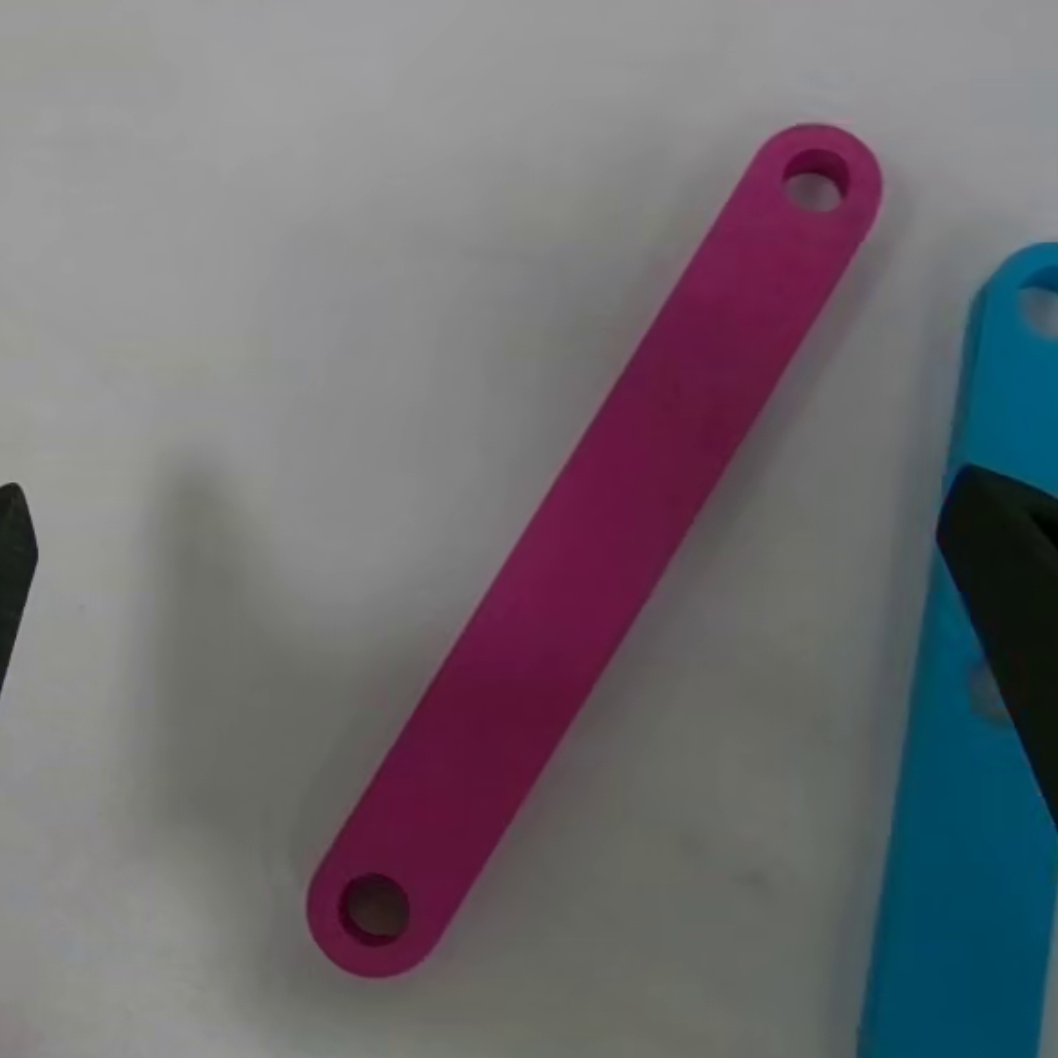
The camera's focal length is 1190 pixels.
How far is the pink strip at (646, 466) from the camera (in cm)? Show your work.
Actual size ≈ 12.8 cm
Endpoints: (339, 966), (849, 136)
Apparent size = sqrt((849 - 339)^2 + (966 - 136)^2) = 974 px
Distance = focal length * actual size / apparent size = 1190 * 12.8 / 974 = 15.6 cm
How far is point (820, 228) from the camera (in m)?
0.158
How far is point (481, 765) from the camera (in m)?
0.150
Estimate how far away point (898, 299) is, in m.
0.162
